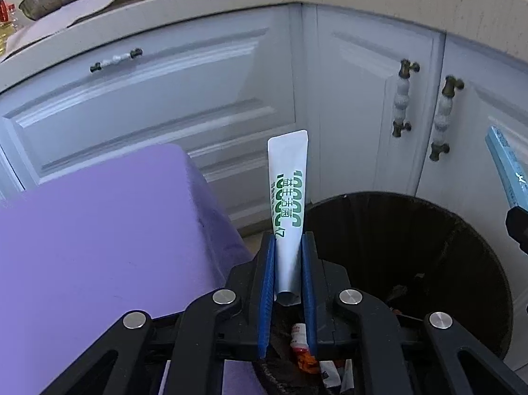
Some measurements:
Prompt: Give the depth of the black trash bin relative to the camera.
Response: Somewhere near 34.7 cm.

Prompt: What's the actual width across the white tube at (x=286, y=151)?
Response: Approximately 1.4 cm.

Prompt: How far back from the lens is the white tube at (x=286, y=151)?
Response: 15.4 cm, roughly.

